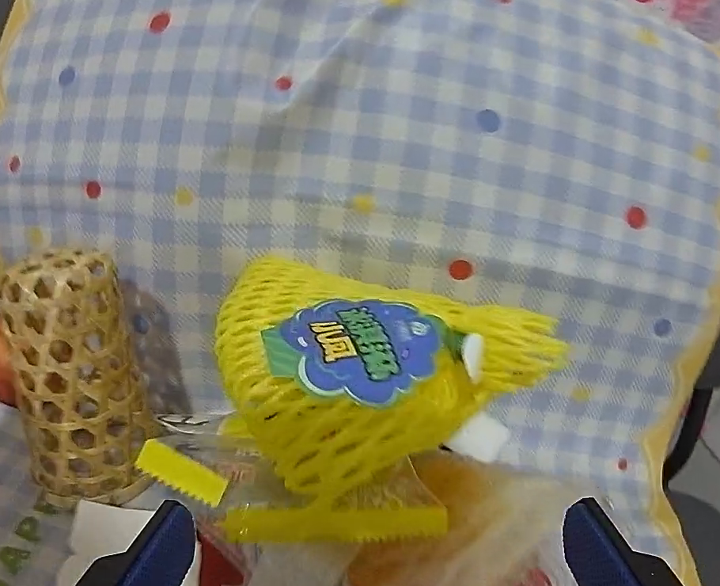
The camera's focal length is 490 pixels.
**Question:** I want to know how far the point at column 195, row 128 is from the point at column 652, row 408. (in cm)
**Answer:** That's roughly 37.9 centimeters.

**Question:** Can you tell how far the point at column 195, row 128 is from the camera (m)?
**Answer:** It's 0.265 meters away.

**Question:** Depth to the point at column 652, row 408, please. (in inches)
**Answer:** The camera is 12.9 inches from the point at column 652, row 408.

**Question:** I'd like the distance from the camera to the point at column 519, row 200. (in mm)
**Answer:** It's roughly 291 millimeters from the lens.

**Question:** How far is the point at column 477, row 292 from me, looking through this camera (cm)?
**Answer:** About 31.2 centimeters from the camera.

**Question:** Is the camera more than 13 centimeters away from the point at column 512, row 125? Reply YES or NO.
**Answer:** YES

